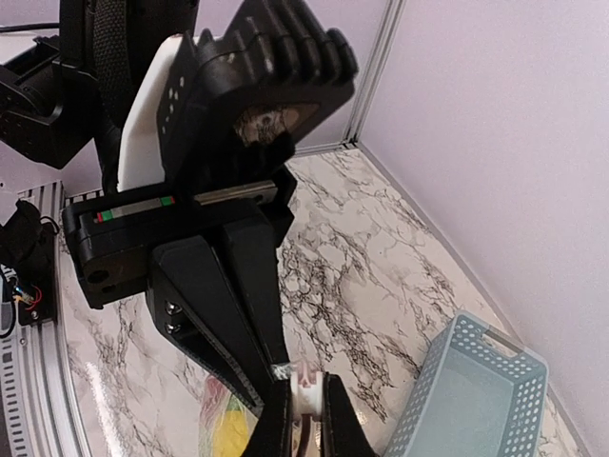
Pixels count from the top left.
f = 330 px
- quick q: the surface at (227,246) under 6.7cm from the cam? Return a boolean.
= False
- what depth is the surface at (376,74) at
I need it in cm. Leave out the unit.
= 73.3
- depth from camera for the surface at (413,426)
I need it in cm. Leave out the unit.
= 33.2
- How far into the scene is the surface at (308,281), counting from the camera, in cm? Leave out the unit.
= 53.0
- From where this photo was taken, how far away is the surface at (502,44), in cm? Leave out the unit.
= 44.2
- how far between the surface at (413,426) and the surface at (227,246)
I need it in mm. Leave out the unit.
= 361
